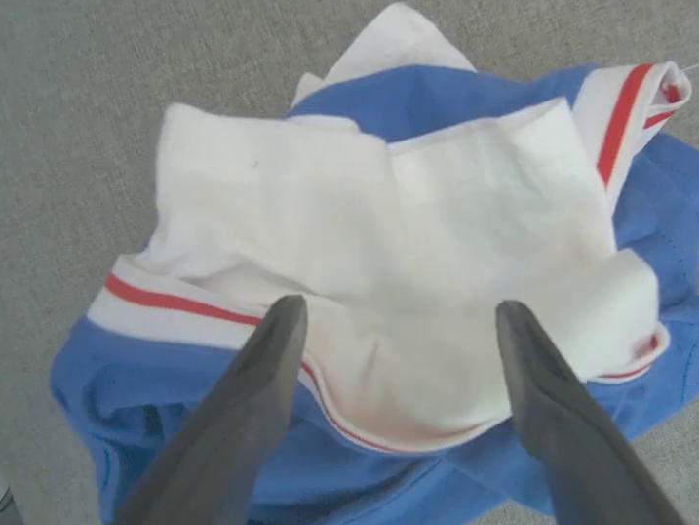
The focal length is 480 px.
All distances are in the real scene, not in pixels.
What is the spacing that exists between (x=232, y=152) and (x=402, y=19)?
92 mm

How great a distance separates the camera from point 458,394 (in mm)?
118

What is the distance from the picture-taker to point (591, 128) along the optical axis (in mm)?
128

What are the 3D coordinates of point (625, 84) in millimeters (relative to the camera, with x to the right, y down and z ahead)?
(77, -50, 128)

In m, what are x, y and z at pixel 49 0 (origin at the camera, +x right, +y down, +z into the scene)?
(-0.117, -0.102, 0.192)

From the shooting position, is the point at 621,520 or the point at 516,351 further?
the point at 516,351

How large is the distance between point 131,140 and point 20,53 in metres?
0.057

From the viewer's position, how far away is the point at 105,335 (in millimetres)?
131

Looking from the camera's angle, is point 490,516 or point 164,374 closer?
point 164,374

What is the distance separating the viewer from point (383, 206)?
0.129 meters

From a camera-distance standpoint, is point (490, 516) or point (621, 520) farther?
point (490, 516)

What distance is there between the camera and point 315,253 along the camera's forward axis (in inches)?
5.13

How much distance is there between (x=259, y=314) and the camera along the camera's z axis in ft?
0.417

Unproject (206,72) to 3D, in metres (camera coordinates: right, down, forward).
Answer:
(-0.054, -0.072, 0.187)

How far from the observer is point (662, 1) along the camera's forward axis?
0.191m

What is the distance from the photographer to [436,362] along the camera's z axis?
122 mm

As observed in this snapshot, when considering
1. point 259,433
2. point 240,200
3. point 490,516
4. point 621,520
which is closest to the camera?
point 621,520

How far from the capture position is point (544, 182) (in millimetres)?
123

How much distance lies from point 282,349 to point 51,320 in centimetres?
14.1

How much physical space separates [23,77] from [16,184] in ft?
0.138

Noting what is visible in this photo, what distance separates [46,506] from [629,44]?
0.294 metres

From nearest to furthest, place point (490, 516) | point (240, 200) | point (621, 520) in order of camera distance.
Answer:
point (621, 520) < point (240, 200) < point (490, 516)
